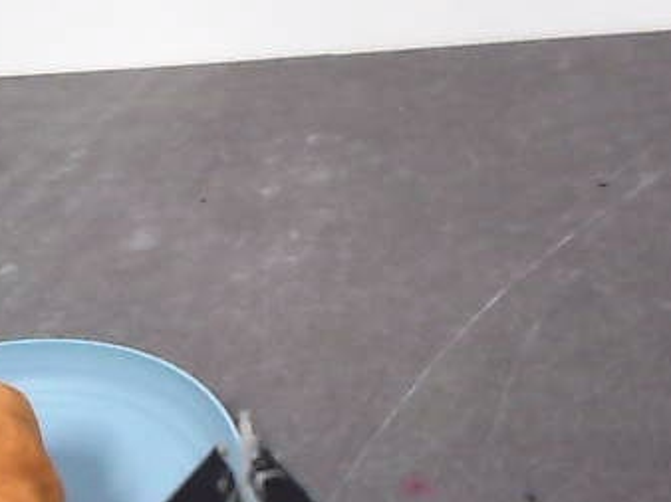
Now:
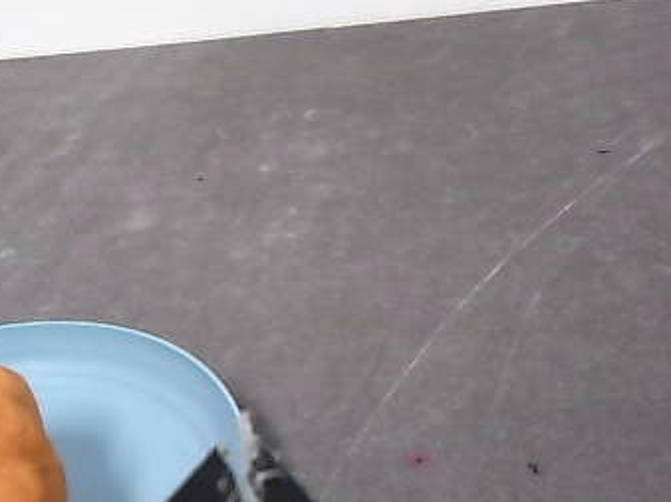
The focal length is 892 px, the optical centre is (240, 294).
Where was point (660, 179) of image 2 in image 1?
[658, 214]
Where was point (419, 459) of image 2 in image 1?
[417, 486]
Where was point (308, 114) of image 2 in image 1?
[311, 139]
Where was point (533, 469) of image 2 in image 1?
[530, 498]
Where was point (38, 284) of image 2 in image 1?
[40, 301]
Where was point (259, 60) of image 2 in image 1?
[262, 84]
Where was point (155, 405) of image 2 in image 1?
[155, 425]
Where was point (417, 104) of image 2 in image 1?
[419, 132]
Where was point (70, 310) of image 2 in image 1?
[71, 328]
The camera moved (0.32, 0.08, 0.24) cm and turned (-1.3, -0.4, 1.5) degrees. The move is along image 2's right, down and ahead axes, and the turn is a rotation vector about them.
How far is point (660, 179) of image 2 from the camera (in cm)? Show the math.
Match in image 1: (658, 214)
Lens distortion: small
Corrected for the turn = (658, 214) rotated by (1.3, 0.4, -1.5) degrees = (664, 182)
Shift in x = 664 - 660 = 4 px, too small to triangulate
Estimated depth ≈ 44.3 cm
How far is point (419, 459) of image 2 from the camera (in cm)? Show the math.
Match in image 1: (417, 486)
Lens distortion: small
Corrected for the turn = (417, 486) rotated by (1.3, 0.4, -1.5) degrees = (427, 460)
Shift in x = 427 - 419 = 8 px, too small to triangulate
Estimated depth ≈ 30.7 cm
